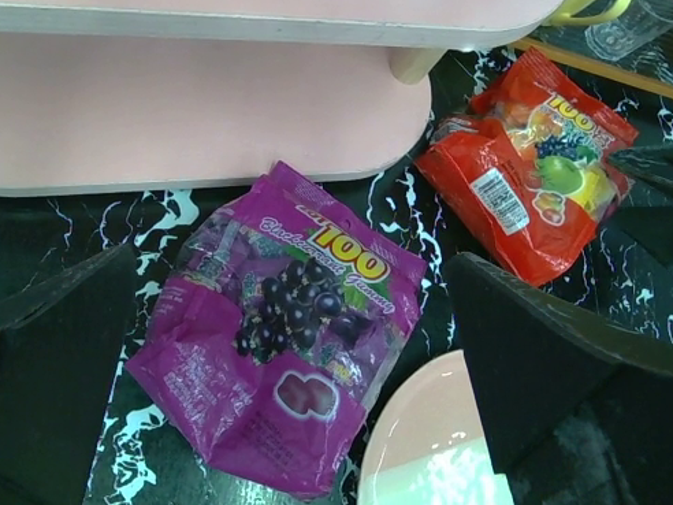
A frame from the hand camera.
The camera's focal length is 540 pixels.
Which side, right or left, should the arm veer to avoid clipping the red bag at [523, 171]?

Left.

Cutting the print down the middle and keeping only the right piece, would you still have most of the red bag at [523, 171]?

Yes.

